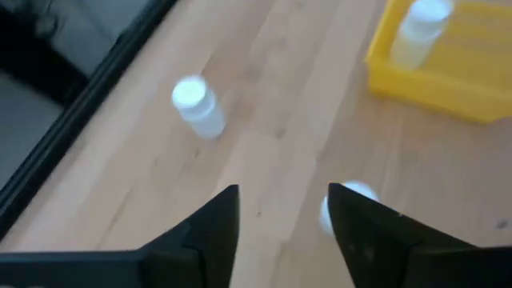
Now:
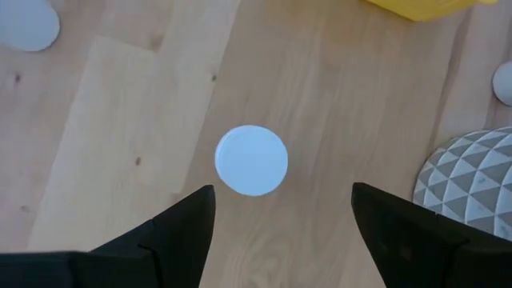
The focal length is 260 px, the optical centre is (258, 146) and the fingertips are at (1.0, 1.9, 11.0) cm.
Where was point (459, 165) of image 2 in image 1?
out of view
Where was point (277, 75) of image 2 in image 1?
[365, 158]
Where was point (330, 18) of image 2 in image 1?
[406, 121]
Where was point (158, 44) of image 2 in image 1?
[281, 135]
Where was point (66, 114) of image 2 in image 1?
[219, 176]
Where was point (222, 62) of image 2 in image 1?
[324, 147]
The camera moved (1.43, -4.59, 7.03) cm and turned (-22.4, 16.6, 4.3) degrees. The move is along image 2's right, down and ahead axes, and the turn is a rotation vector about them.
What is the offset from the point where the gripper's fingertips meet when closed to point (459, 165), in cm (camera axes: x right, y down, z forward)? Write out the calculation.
Same point in image 1: out of view, so can't triangulate
Estimated depth ≈ 17.4 cm
Right of the camera ≈ 13.7 cm
Down from the camera ≈ 1.3 cm
Offset = (right, down, depth) - fingertips = (13.7, 1.3, 17.4) - (1.0, 1.9, 11.0) = (12.7, -0.6, 6.4) cm
Between the fingers? no
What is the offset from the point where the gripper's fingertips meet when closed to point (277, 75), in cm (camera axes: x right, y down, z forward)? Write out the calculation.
Same point in image 1: (365, 158)
Lens distortion: small
With the camera's turn undone = (365, 158) rotated by (22.4, -16.6, -4.3) degrees = (284, 50)
Disparity in y = 50 - 75 = -25 px
Pixels from centre = 50 - 146 = -96 px
Depth = (focal length · move down - pixels from centre · move ahead) / disparity = (260 · (-4.59) - (-96) · 7.03) / (-25) = (-1193.4 - (-674.88)) / (-25) = -518.52 / (-25) = 20.7 cm
Right of the camera = (x - centre x) · depth / focal length = (277 - 258) · 20.7 / 260 = 1.5 cm
Down from the camera = (y - centre y) · depth / focal length = (75 - 146) · 20.7 / 260 = -5.7 cm
Offset = (right, down, depth) - fingertips = (1.5, -5.7, 20.7) - (1.0, 1.9, 11.0) = (0.5, -7.6, 9.7) cm
Between the fingers? no
